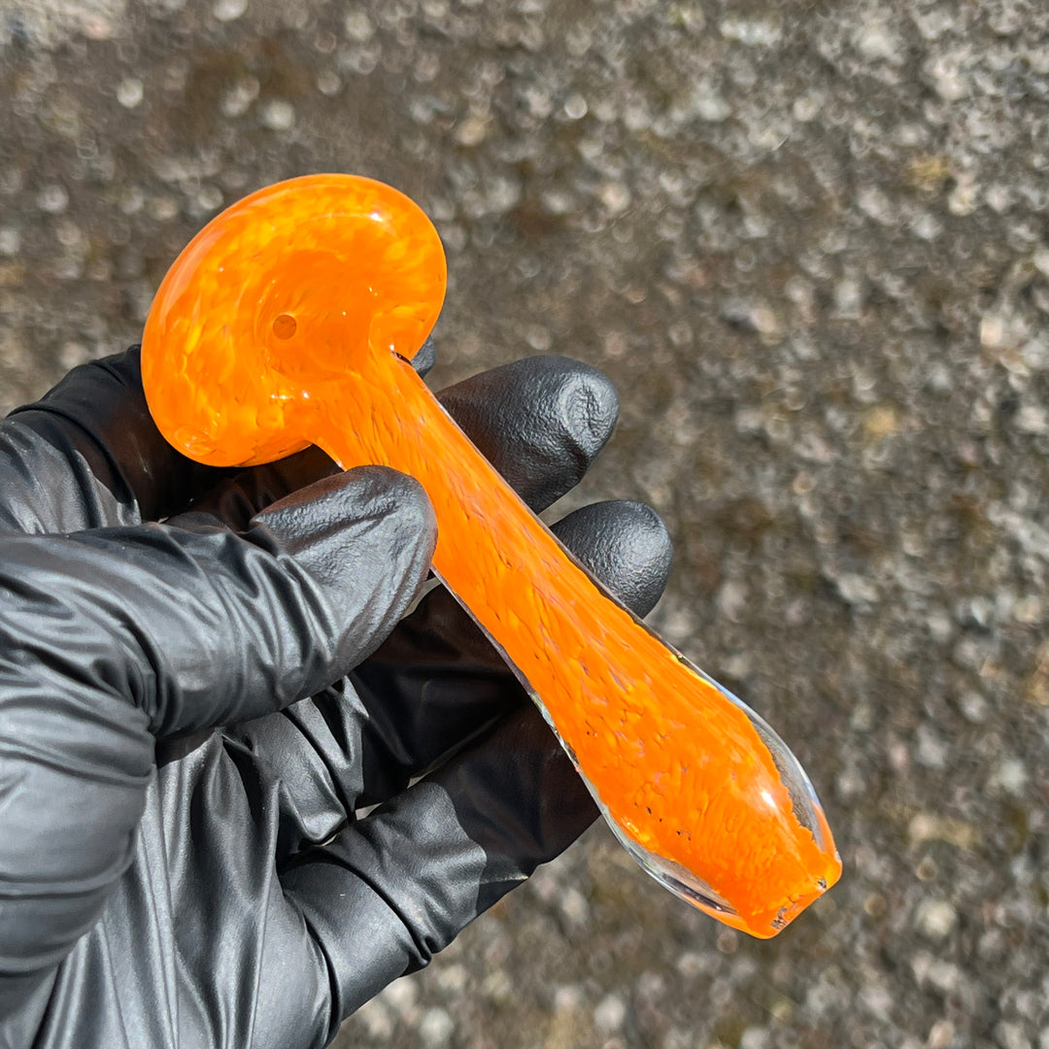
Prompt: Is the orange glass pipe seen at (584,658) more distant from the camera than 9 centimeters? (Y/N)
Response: Y

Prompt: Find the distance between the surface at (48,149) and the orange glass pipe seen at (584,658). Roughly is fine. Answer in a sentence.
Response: The distance is about 16 centimeters.

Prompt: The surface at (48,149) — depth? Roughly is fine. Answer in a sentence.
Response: Its depth is about 30 centimeters.

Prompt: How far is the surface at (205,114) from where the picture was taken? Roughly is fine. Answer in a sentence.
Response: It's about 30 centimeters away.

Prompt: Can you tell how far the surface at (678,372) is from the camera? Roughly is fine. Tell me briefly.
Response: Approximately 29 centimeters.

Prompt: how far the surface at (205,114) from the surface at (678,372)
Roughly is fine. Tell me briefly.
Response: ~10 centimeters

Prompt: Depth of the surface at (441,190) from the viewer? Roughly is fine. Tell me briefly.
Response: Looks like 30 centimeters.

